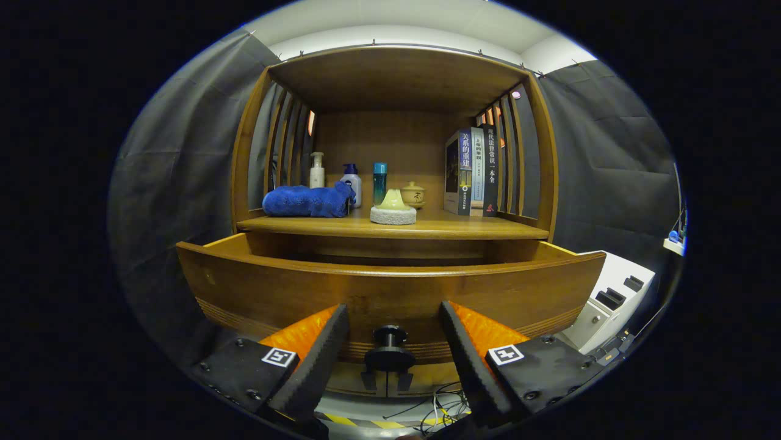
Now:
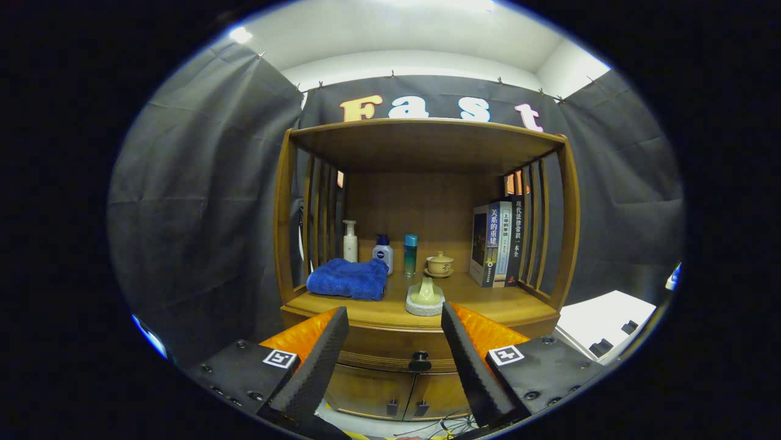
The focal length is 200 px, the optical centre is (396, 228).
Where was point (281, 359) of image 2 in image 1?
on the gripper
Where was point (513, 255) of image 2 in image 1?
[489, 181]
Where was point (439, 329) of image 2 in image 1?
[410, 233]
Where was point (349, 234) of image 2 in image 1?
[317, 165]
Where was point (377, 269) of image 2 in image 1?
[341, 187]
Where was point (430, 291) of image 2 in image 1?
[398, 198]
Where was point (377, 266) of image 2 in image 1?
[341, 185]
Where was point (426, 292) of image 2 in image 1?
[393, 199]
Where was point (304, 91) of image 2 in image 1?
[283, 59]
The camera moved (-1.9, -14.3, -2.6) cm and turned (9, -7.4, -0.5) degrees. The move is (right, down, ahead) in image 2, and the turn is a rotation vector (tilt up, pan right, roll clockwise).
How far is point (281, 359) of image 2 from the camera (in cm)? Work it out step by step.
Same point in image 1: it moves with the camera, so can't triangulate
Estimated depth ≈ 5.8 cm
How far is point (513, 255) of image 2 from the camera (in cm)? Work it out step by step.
Same point in image 1: (489, 181)
Lens distortion: too large to triangulate
Estimated depth ≈ 45.4 cm
